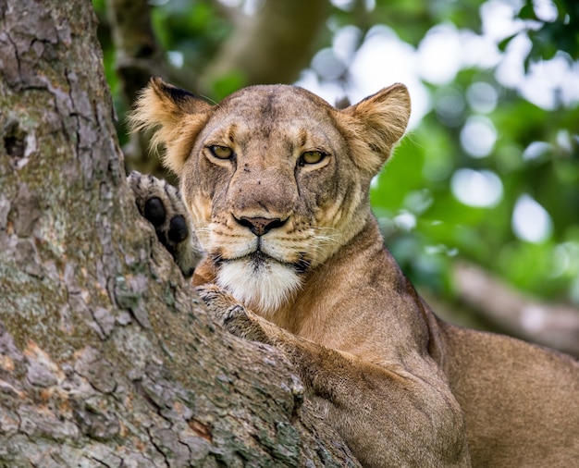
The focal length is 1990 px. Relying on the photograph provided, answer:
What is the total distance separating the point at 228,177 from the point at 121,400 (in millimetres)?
4988

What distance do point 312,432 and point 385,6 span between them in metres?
20.4

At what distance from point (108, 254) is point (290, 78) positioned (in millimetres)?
18527

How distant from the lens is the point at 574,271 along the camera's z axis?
1505 inches

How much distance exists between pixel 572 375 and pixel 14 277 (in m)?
8.36

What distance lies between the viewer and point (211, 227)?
39.7ft

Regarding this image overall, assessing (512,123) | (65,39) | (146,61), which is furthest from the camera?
(512,123)

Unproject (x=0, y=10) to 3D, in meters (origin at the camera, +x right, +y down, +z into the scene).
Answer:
(-1.03, -0.79, 7.05)

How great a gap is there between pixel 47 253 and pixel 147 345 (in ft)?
2.12

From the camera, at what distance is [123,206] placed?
25.7 ft

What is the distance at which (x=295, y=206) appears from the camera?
11977mm

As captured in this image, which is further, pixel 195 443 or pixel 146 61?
pixel 146 61

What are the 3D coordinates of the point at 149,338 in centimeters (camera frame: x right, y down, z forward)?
(-56, 41, 789)

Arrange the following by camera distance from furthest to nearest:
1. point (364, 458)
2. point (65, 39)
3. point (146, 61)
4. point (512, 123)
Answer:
point (512, 123) → point (146, 61) → point (364, 458) → point (65, 39)

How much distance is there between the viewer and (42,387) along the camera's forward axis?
7.48 metres

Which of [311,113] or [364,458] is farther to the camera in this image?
[311,113]

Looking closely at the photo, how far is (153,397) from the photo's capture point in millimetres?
7824

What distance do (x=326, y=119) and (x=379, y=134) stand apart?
1.81 feet

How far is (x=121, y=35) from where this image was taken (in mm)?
17797

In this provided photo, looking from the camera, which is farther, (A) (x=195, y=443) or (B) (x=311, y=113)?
(B) (x=311, y=113)

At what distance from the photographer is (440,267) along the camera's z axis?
67.9 feet

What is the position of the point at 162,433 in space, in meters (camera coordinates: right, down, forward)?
(-0.50, 0.78, 7.82)

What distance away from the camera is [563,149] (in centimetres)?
2433
